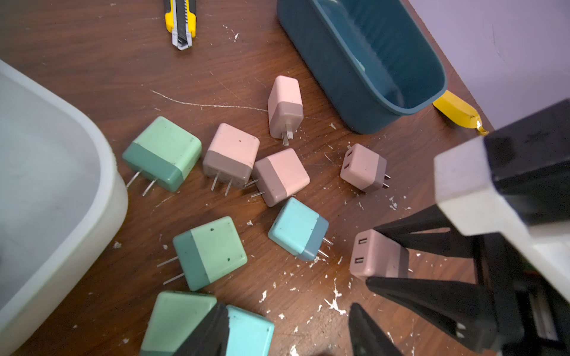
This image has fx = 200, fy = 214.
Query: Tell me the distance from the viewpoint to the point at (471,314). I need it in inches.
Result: 4.4 in.
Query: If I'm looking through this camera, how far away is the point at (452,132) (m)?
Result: 0.370 m.
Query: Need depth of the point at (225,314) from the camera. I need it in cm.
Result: 8.6 cm.
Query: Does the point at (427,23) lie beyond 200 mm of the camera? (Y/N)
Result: Y.
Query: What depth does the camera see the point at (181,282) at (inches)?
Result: 6.4 in.
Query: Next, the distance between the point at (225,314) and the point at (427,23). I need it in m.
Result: 0.661 m.
